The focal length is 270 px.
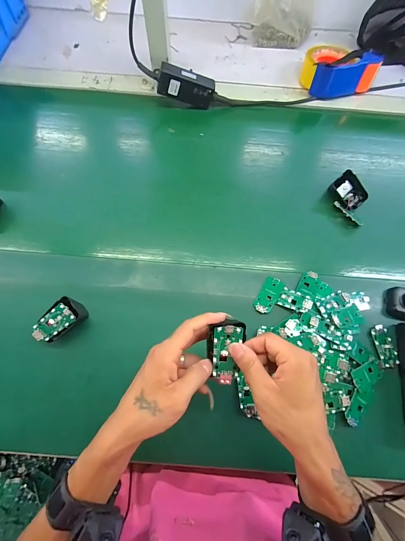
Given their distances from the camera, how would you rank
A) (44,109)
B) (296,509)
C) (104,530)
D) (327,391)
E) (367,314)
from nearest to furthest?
(104,530) → (296,509) → (327,391) → (367,314) → (44,109)

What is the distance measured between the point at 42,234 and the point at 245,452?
54.1 centimetres

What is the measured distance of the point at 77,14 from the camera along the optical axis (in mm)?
702

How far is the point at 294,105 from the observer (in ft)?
2.014

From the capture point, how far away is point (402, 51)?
661 millimetres

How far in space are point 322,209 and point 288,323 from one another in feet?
0.840

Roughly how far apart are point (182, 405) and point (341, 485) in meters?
0.162

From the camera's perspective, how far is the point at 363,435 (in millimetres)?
389

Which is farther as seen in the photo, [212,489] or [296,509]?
[212,489]

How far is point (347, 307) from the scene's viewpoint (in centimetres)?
43.6

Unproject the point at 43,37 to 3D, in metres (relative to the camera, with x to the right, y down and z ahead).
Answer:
(-0.404, -0.592, 0.674)

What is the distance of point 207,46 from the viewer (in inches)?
26.73

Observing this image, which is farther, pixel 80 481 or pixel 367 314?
pixel 367 314

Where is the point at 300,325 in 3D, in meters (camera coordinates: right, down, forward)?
(0.155, 0.087, 0.418)

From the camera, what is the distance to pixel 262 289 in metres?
0.448

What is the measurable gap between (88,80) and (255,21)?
0.481 m

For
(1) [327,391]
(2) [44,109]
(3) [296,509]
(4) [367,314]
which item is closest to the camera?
(3) [296,509]

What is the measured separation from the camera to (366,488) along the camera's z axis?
2.403ft

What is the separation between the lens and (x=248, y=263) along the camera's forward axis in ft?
1.569

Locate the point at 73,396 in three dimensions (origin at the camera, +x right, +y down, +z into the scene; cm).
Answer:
(-20.9, 20.5, 43.1)

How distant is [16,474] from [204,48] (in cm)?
114.7

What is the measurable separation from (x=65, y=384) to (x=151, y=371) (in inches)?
9.90

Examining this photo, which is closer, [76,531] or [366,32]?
[76,531]
